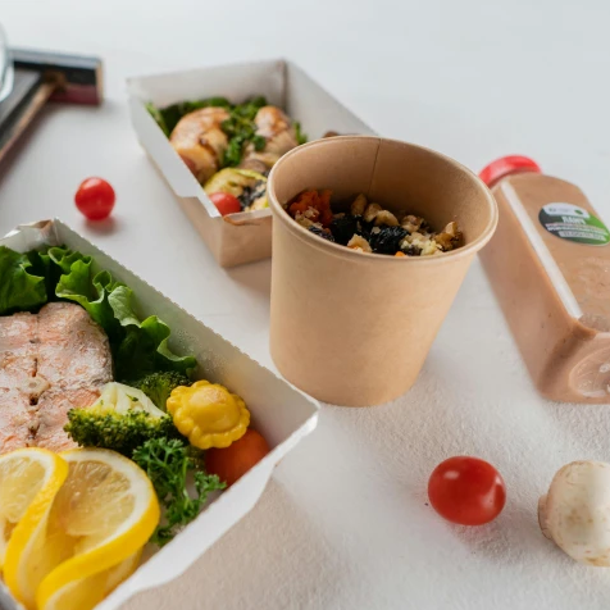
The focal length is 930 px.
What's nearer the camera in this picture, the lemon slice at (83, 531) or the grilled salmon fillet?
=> The lemon slice.
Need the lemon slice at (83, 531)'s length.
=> 2.6 inches.
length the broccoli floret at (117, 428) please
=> 1.7 inches.
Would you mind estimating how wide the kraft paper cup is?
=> 3.2 inches.
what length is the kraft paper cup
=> 4.6 inches.
